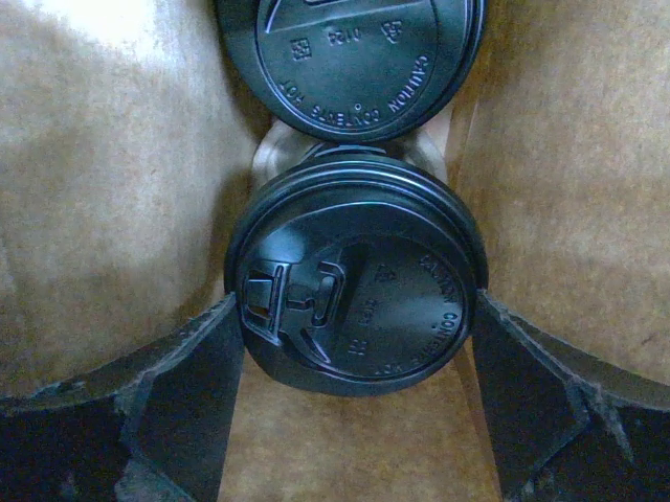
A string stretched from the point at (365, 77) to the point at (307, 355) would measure 9.1 cm.
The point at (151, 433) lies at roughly 6.9 cm from the camera.
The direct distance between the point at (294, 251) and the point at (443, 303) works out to 4.9 cm.
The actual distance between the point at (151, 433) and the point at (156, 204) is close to 7.6 cm.
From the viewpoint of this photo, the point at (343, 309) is 14.3 cm away.
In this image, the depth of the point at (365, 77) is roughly 14.1 cm.
